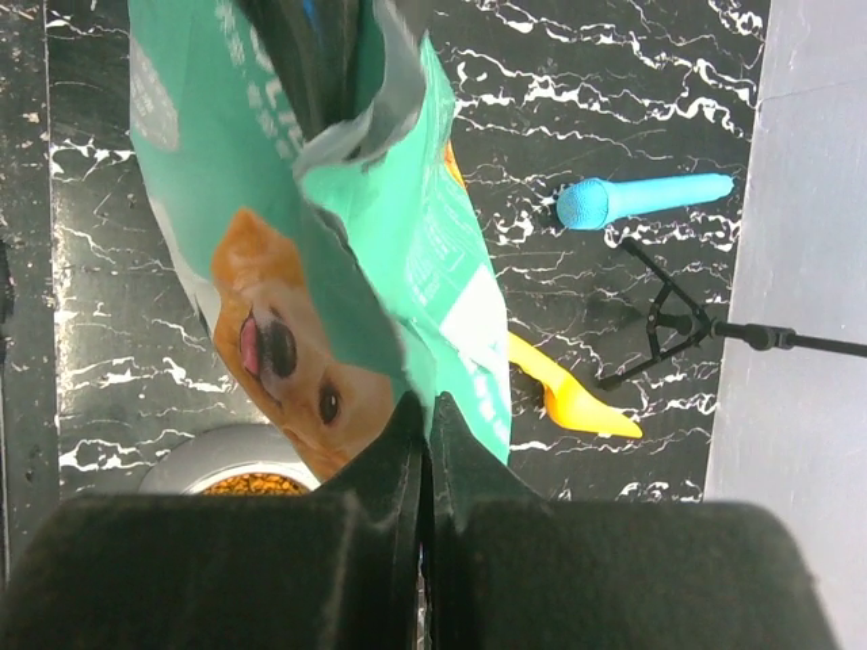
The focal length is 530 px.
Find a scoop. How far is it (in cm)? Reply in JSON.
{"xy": [569, 401], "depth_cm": 51.2}
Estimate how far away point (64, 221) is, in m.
0.363
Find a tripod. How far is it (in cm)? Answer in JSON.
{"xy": [678, 318], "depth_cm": 53.4}
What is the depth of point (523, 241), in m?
0.520
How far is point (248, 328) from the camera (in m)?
0.206
